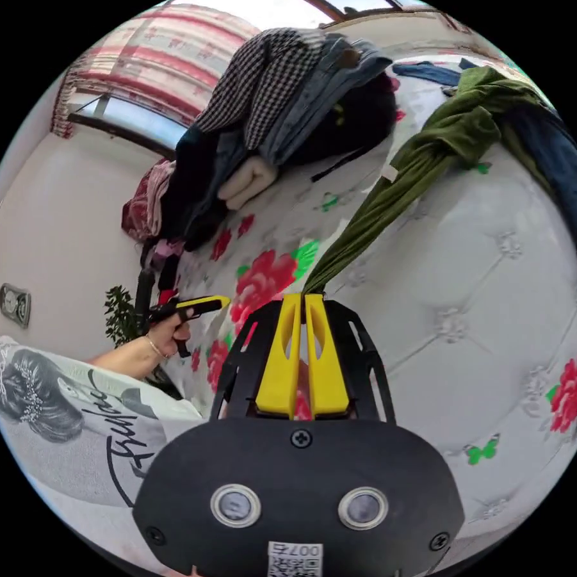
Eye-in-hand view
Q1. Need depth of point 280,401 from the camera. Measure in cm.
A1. 5.9 centimeters

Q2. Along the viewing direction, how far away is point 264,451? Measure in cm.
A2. 3.8 centimeters

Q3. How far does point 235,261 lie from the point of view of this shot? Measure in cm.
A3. 40.9 centimeters

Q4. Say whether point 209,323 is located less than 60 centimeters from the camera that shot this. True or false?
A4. true

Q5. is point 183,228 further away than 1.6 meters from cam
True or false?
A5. false

